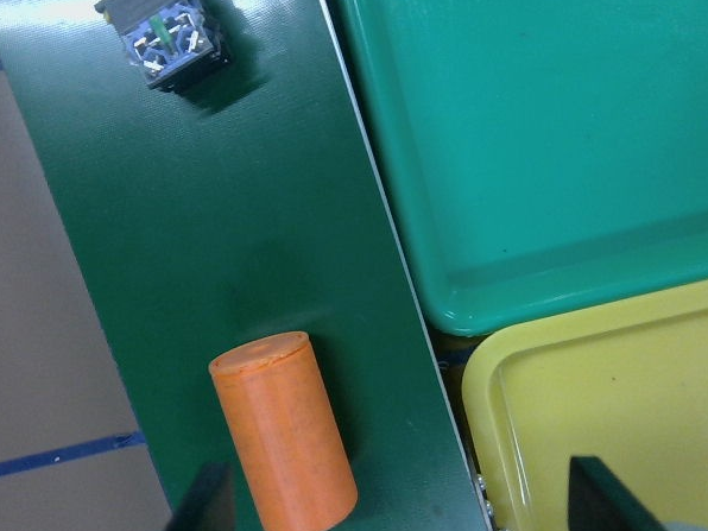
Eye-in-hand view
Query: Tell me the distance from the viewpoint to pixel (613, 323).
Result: 28.8 cm
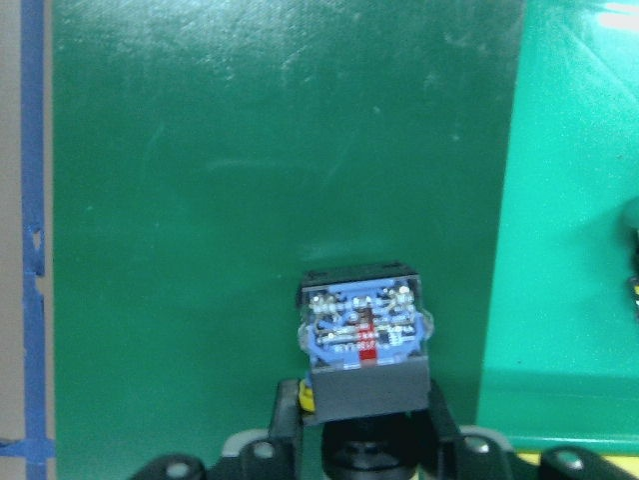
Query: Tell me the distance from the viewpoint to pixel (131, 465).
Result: 16.1 cm
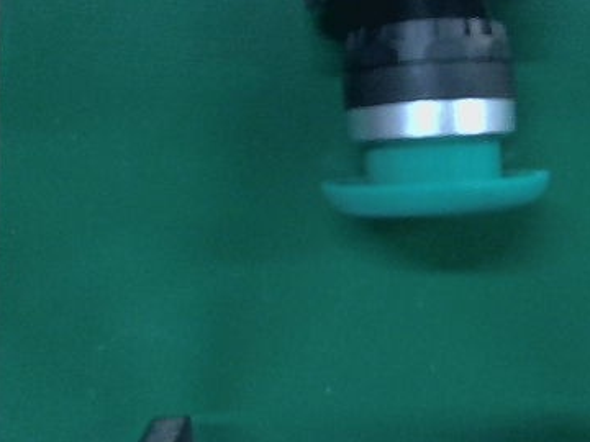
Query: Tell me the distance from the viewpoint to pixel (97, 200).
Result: 14.8 cm
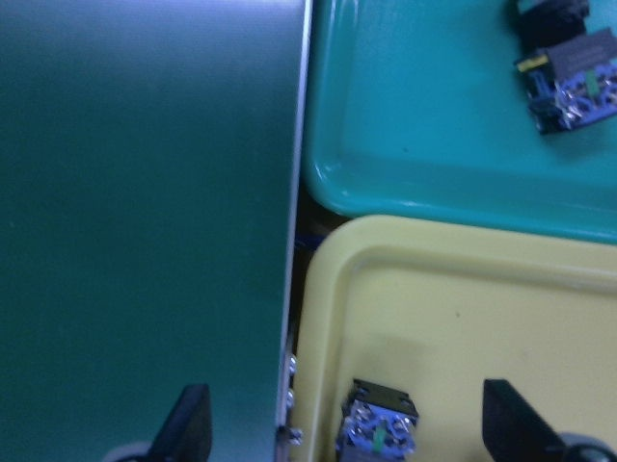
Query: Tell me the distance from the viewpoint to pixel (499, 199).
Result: 23.6 cm
